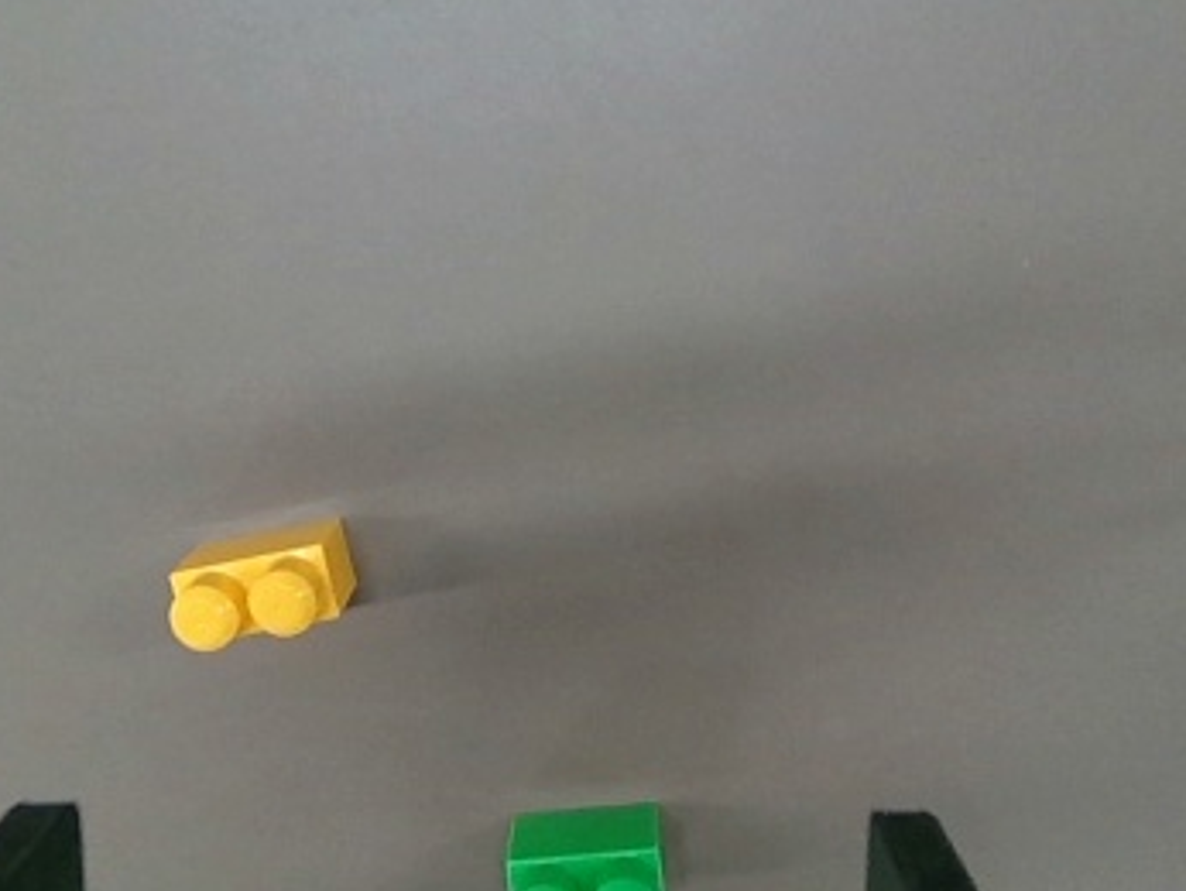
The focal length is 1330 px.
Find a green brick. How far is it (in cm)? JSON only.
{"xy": [591, 861], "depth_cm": 53.4}
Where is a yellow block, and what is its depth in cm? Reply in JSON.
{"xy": [286, 580], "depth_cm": 50.0}
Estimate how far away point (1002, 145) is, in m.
0.520
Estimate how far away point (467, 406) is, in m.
0.542
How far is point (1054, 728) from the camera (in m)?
0.558
